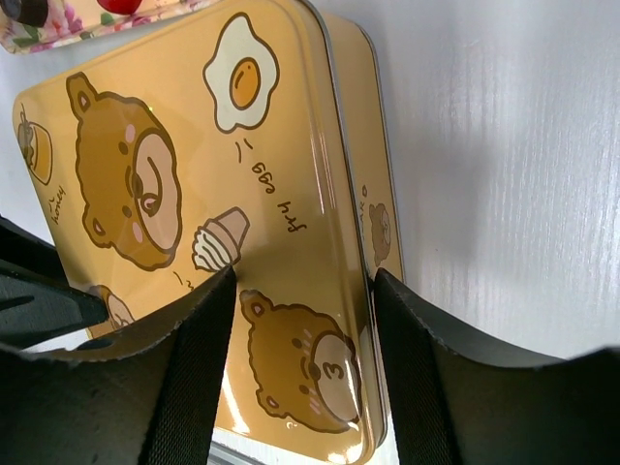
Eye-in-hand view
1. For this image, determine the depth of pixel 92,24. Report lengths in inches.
~8.9 inches
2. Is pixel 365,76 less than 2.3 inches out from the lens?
No
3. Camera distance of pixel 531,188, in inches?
~5.6 inches
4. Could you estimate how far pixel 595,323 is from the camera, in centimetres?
~14.6 centimetres
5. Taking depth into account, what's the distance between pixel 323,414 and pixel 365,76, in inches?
~5.1 inches
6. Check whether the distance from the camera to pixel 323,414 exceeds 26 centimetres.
No
